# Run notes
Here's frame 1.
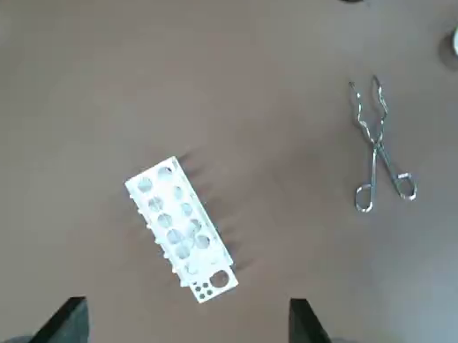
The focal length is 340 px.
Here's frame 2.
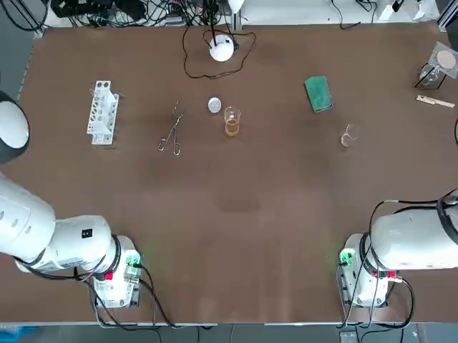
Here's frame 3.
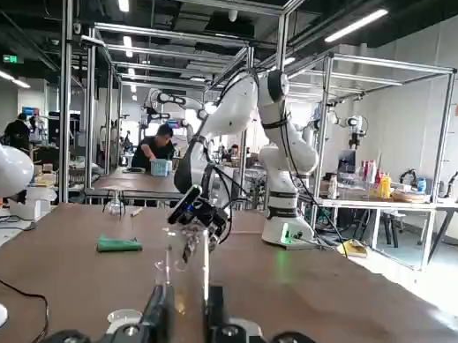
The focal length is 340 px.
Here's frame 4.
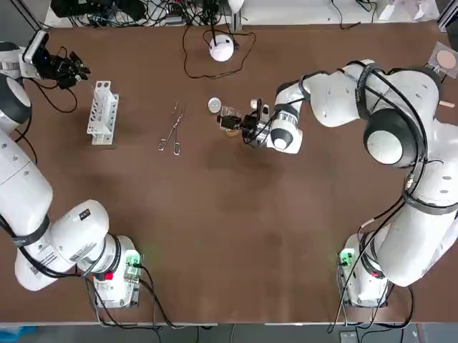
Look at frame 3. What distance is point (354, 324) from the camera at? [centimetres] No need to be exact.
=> Estimated at 74 centimeters.
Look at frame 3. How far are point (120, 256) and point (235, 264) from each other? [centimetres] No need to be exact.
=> Roughly 36 centimeters.
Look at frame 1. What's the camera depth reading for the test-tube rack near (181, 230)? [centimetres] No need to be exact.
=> Estimated at 51 centimeters.
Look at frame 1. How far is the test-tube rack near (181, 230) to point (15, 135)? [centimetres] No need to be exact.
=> About 34 centimeters, straight-line.
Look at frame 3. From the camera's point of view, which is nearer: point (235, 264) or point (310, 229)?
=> The nearer one is point (235, 264).
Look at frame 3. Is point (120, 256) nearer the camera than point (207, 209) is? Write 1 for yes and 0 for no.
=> 0
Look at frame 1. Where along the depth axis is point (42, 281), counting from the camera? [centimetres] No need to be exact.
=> 60 centimeters from the camera.
